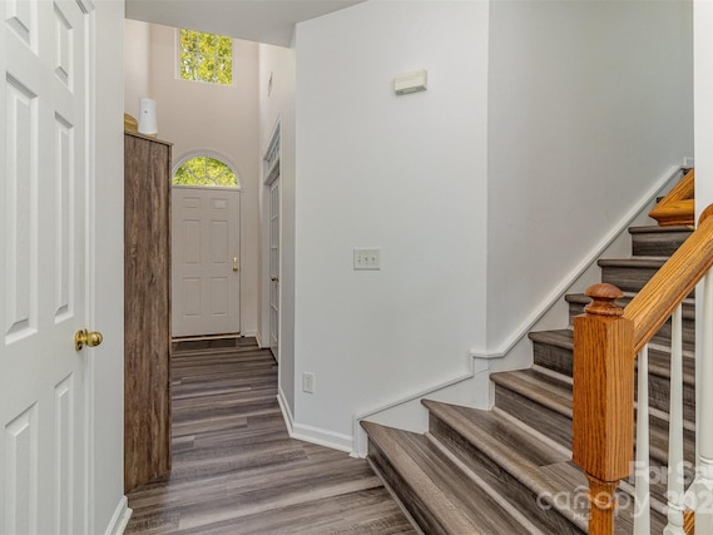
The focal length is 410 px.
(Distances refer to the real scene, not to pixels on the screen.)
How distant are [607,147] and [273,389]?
2.97 meters

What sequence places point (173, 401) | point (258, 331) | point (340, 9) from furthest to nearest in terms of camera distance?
point (258, 331) → point (173, 401) → point (340, 9)

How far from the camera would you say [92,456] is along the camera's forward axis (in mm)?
1413

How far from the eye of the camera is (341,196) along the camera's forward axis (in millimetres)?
2420

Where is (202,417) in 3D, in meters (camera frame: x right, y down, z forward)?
(-1.08, 1.05, 2.83)

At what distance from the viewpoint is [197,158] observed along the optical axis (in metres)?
5.33

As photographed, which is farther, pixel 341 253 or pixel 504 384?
pixel 341 253

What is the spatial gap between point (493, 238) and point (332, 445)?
5.01 ft

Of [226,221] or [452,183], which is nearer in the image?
[452,183]

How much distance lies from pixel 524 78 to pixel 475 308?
1.26 meters

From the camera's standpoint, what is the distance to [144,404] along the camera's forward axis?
2011mm

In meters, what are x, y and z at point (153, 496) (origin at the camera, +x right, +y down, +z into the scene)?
(-0.97, 1.10, 1.95)

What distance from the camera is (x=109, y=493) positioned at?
161cm

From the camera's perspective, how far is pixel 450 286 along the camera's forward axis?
7.14 feet

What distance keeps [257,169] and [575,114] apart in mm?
4150

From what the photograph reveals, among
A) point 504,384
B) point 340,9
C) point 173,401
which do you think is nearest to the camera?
point 504,384

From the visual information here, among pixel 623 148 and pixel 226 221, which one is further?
pixel 226 221

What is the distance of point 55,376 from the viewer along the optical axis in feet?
3.79

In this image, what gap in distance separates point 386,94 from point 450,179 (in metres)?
0.63

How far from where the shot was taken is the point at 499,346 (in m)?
2.15

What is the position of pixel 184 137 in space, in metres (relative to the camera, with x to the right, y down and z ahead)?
(-2.21, -1.68, 5.22)

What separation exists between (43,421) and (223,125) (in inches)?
196

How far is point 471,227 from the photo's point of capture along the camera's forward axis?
211cm
